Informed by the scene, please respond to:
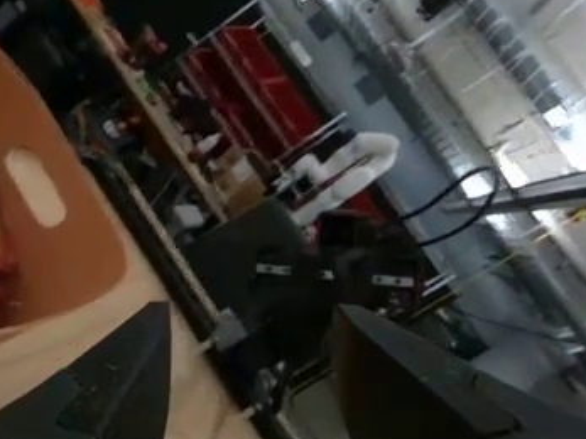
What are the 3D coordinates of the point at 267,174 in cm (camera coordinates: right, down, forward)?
(-16.3, -26.7, 330.2)

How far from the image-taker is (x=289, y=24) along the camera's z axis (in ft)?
16.43

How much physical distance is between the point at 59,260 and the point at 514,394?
308 millimetres

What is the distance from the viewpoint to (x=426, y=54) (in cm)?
471.3

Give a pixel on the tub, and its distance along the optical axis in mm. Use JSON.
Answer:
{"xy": [68, 245], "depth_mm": 329}

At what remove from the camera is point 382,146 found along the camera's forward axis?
2810mm

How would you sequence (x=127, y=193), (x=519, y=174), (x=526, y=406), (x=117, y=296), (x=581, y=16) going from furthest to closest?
(x=519, y=174) > (x=581, y=16) > (x=127, y=193) > (x=117, y=296) > (x=526, y=406)

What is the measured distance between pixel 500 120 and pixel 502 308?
66.17 inches

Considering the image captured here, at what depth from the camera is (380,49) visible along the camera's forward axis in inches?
193.14

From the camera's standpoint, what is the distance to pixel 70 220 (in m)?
0.33

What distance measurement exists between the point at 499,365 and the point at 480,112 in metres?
2.22

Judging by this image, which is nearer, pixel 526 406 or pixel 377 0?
pixel 526 406

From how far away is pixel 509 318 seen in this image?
5.17m

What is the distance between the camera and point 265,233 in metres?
2.46

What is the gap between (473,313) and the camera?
5167mm

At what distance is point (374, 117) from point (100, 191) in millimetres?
4384

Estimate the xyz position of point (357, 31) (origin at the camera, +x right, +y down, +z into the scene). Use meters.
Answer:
(0.539, -1.653, 4.981)

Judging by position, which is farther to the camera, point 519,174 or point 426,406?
point 519,174
